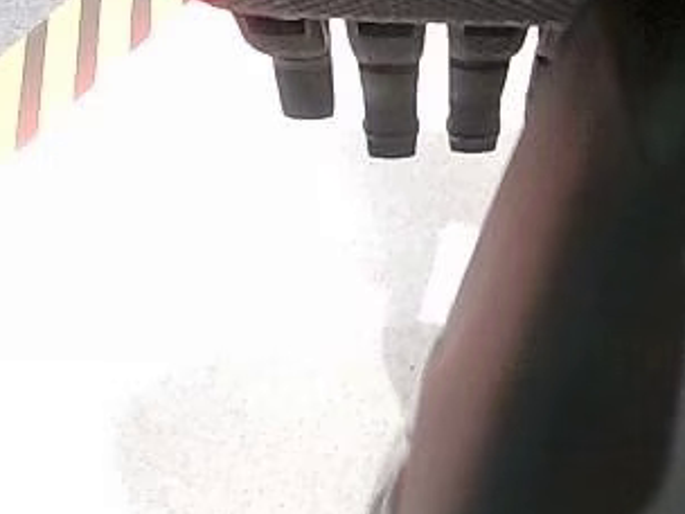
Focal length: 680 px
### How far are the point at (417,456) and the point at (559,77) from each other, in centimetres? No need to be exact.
5 cm

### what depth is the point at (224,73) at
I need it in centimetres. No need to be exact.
56 cm

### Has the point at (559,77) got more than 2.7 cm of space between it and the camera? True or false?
true

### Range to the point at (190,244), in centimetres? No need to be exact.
53 cm

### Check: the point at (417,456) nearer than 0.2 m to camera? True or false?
true

